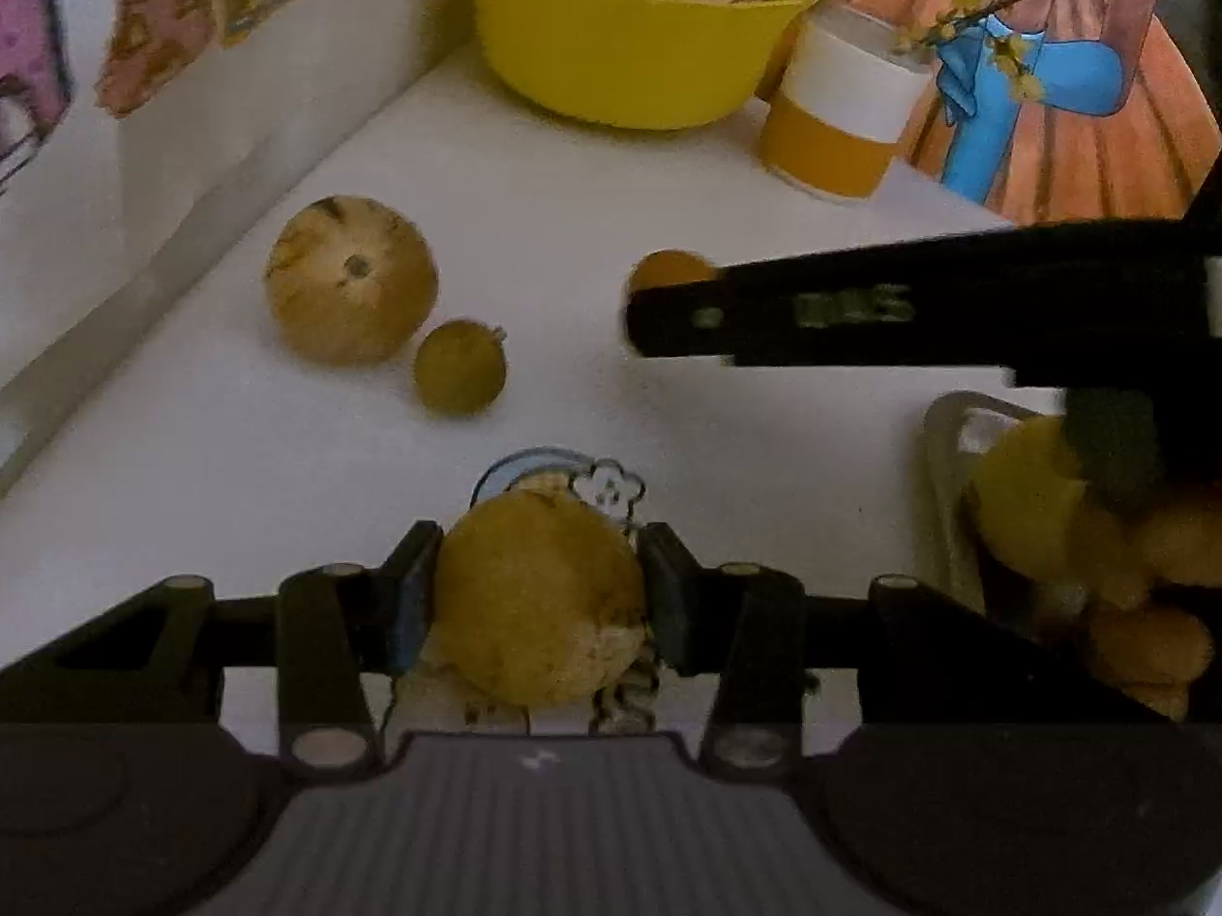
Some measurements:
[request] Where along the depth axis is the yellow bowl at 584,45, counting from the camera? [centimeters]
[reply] about 32.0 centimeters
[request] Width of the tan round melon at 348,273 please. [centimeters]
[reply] about 4.9 centimeters
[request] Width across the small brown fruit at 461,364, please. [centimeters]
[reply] about 2.6 centimeters
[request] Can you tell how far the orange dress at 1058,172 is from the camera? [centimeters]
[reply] about 64.4 centimeters
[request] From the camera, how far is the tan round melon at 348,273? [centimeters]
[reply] about 19.4 centimeters
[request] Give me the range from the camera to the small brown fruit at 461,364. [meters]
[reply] about 0.199 meters
